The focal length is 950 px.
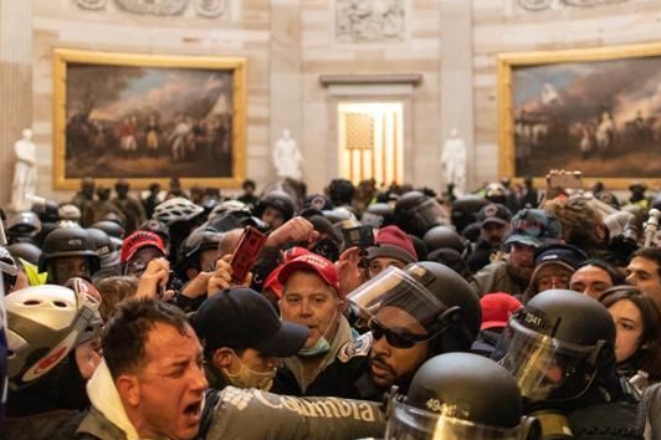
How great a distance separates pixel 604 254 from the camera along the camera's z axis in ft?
24.3

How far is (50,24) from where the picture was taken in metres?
21.8

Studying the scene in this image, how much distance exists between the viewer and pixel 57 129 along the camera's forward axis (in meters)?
21.7

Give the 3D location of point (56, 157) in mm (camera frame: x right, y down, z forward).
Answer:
(-6336, -1448, 21652)

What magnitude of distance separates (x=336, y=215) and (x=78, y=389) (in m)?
5.70

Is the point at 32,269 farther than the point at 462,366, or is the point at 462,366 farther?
the point at 32,269

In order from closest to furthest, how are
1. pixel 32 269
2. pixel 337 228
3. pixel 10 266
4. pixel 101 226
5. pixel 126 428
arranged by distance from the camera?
pixel 126 428, pixel 10 266, pixel 32 269, pixel 337 228, pixel 101 226

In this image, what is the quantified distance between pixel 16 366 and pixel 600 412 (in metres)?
2.10

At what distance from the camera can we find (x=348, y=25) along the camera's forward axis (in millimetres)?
24467

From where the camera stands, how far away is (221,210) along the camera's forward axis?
8.00 meters

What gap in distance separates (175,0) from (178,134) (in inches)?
136

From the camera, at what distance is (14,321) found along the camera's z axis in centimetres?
345

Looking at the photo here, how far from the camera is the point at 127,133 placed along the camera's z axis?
884 inches

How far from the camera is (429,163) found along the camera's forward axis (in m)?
24.2

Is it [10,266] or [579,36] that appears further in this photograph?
[579,36]

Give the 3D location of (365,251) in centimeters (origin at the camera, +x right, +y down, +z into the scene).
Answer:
(25, 23, 695)

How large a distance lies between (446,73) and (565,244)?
17.9 m

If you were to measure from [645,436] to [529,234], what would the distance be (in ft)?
12.4

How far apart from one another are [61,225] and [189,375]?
541 centimetres

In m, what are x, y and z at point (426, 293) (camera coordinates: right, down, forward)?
(0.40, 0.31, 4.03)

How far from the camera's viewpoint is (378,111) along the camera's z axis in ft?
81.0

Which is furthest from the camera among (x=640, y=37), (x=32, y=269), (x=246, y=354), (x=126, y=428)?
(x=640, y=37)
